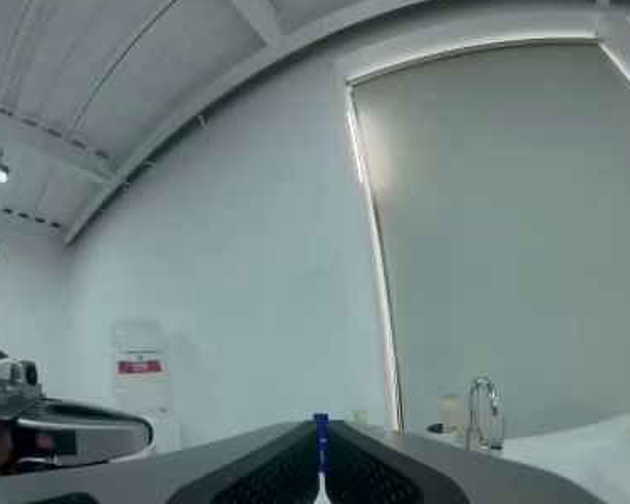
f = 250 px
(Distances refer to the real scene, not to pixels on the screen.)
- distance from point x=332, y=263 to point x=419, y=287: 13 inches
- point x=419, y=287 depth from viewpoint: 33 inches
- nearer the camera, point x=92, y=327 or point x=148, y=352: Point x=148, y=352
- point x=237, y=379 observed depth: 36 inches
- point x=491, y=322 distance from viewpoint: 27 inches
- distance from camera to point x=332, y=263: 34 inches
- depth at point x=434, y=412: 27 inches
